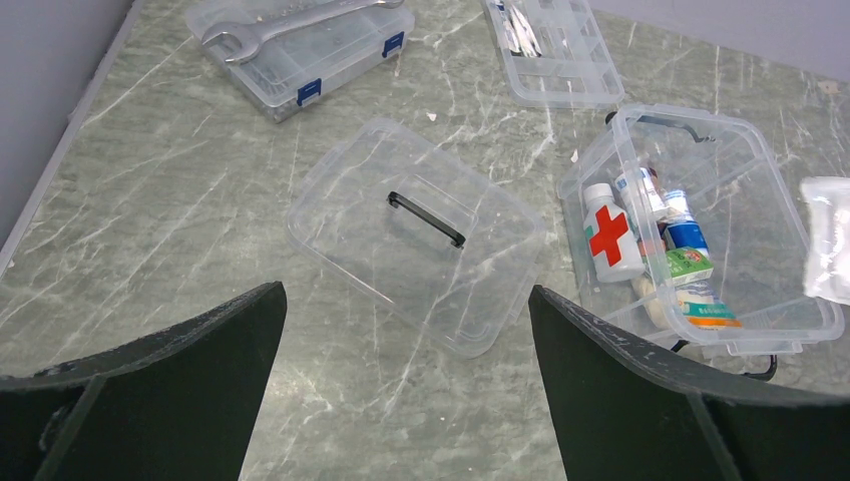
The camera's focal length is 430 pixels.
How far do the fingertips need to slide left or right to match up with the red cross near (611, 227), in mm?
right: 185 millimeters

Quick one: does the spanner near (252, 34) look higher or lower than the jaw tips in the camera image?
higher

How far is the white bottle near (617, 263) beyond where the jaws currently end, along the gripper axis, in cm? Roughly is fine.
16 centimeters

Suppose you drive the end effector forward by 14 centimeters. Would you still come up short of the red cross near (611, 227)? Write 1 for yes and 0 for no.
1

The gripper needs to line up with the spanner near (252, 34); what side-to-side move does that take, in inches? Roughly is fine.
left: 6 inches

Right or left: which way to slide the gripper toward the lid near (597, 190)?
right

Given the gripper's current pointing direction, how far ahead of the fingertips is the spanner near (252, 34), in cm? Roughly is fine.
33 centimeters

